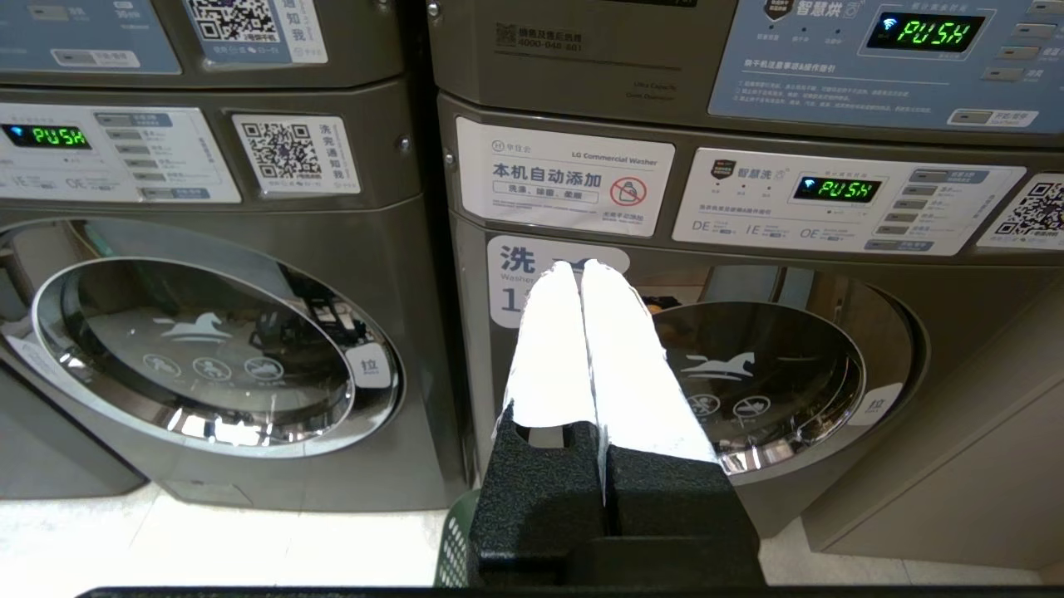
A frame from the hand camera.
Compute the depth of the numbered instruction sticker at pixel (555, 179) in camera coordinates.
49.8 centimeters
I need the length of the numbered instruction sticker at pixel (555, 179).
18.8 centimeters
